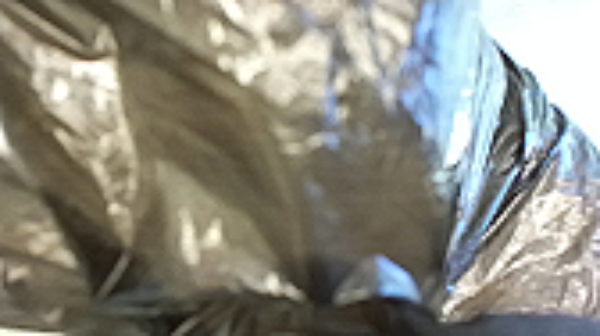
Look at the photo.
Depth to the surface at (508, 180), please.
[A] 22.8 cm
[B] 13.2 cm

[B] 13.2 cm

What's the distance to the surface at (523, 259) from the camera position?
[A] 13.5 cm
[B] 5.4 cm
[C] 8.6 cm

[A] 13.5 cm

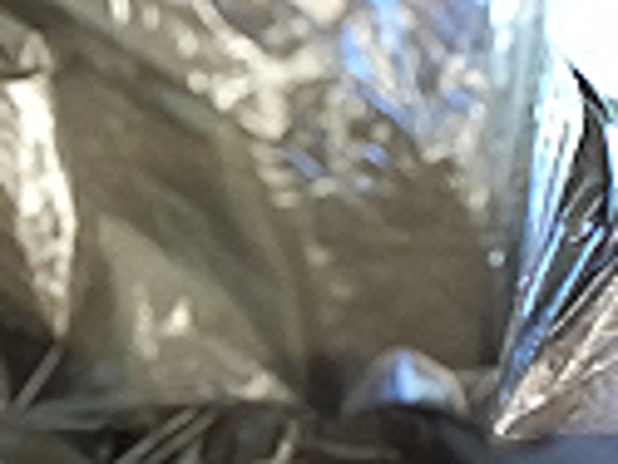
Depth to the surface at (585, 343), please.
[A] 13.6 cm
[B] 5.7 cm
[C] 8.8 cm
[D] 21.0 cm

[A] 13.6 cm

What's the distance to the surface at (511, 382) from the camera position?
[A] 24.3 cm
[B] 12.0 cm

[B] 12.0 cm

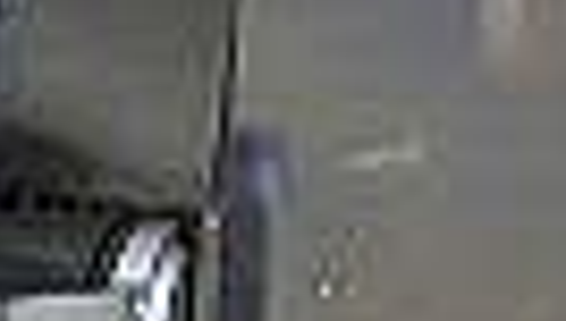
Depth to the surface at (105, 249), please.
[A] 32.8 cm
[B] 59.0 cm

[A] 32.8 cm

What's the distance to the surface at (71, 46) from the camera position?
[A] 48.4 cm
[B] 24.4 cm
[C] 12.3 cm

[A] 48.4 cm

